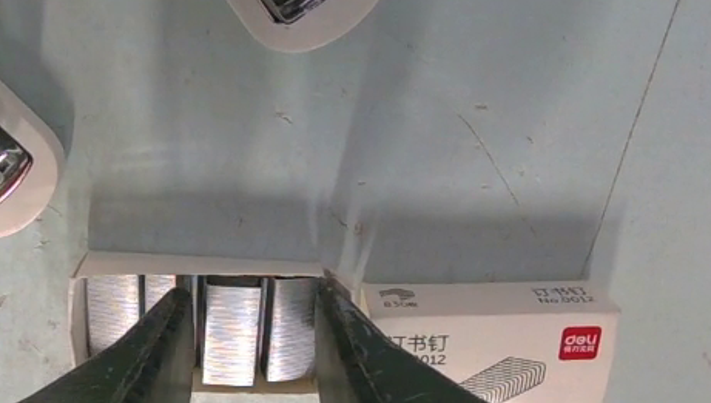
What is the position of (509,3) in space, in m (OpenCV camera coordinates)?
(0.030, -0.039, 0.138)

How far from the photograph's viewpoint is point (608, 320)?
0.495ft

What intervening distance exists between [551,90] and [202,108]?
73 millimetres

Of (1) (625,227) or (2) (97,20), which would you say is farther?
(1) (625,227)

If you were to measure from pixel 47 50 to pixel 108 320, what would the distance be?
5.9 cm

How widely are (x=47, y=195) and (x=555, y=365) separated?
116 millimetres

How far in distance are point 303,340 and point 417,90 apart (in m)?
0.061

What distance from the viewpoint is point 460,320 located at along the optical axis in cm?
14.6

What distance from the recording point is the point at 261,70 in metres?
0.136

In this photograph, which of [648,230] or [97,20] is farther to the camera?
[648,230]

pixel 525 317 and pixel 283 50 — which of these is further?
pixel 525 317

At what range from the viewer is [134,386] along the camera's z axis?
0.087 metres

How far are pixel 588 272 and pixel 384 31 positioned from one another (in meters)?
0.075

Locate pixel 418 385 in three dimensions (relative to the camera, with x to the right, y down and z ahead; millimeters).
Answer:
(8, 25, 92)

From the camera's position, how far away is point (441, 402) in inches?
3.38

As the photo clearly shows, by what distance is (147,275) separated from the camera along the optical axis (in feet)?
0.459

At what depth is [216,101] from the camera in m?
0.137

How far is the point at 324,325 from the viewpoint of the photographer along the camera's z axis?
13.1cm

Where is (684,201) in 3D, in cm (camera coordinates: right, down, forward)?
(7.2, 0.0, 16.0)

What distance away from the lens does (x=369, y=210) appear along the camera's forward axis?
15.1cm

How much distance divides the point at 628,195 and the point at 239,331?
0.301 feet
